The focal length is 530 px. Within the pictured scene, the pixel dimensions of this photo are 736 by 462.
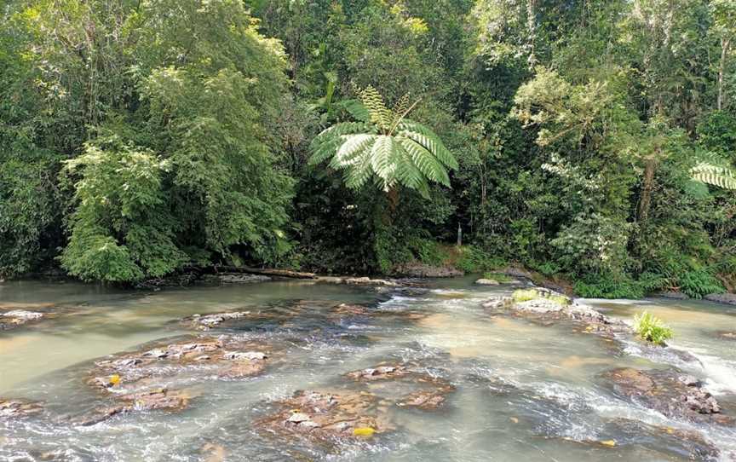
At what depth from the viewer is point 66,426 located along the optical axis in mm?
3951

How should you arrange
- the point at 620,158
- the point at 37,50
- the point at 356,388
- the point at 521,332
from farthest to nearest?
the point at 620,158, the point at 37,50, the point at 521,332, the point at 356,388

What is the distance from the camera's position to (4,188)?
35.8ft

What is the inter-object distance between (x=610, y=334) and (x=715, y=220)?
9.13 metres

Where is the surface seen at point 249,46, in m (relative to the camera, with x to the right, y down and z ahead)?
(-2.53, -3.93, 11.30)

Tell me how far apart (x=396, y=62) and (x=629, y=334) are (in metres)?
9.70

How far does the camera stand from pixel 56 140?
1120cm

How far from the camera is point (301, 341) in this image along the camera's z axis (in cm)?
665

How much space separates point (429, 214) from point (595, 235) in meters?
4.08

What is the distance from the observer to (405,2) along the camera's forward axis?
17922 millimetres

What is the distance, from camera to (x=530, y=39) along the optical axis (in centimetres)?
1478

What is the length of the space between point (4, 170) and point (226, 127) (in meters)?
4.61

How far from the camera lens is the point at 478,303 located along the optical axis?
9.58 m

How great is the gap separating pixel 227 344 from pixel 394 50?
37.0 feet

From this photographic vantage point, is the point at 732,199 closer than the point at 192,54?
No

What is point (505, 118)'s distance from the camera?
1531 centimetres

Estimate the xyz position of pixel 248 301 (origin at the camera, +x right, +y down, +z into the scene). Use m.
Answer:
(-2.11, 1.24, 9.34)

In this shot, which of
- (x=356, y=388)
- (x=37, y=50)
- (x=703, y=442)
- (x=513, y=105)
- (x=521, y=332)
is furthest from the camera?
(x=513, y=105)

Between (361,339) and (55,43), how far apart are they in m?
8.87

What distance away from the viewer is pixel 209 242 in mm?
10602

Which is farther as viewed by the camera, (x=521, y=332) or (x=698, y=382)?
(x=521, y=332)

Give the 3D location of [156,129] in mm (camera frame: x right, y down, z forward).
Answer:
(-4309, -2072, 10805)

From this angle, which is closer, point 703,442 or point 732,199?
point 703,442
